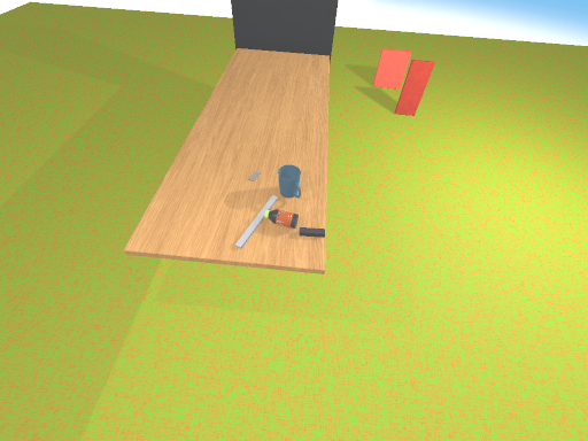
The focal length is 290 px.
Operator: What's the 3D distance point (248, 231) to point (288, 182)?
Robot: 24 cm
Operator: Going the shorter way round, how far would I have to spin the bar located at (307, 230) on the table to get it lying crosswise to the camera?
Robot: 3 degrees
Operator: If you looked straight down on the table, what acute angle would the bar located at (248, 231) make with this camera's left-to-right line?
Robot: 64 degrees
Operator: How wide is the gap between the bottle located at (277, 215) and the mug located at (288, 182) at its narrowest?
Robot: 8 cm
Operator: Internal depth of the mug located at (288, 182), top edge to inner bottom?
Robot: 10 cm
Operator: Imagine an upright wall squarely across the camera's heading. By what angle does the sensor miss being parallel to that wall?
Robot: 50 degrees
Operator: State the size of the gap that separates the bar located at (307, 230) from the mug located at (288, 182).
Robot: 13 cm
